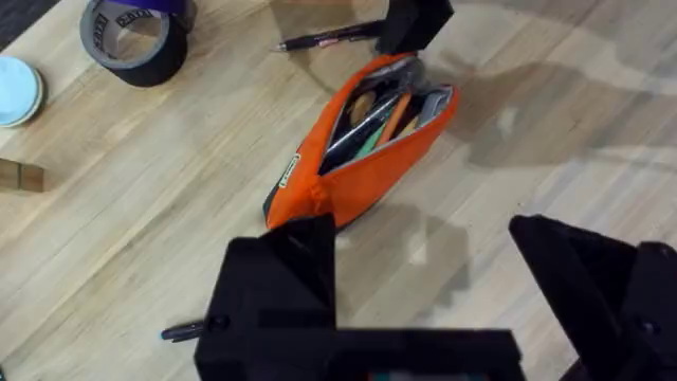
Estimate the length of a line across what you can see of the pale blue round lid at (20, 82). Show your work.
Actual size ≈ 6.6 cm
Edges: (20, 60), (20, 120)
Size in the image = 120 - 60 = 60 px
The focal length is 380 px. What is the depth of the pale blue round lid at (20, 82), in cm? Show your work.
Distance from the camera = focal length · actual size / size in the image = 380 · 6.6 / 60 = 41.8 cm
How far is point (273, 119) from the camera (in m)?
0.434
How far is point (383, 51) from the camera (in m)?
0.353
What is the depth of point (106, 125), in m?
0.435
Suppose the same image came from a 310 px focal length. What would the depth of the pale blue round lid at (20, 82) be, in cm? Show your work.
Distance from the camera = focal length · actual size / size in the image = 310 · 6.6 / 60 = 34.1 cm
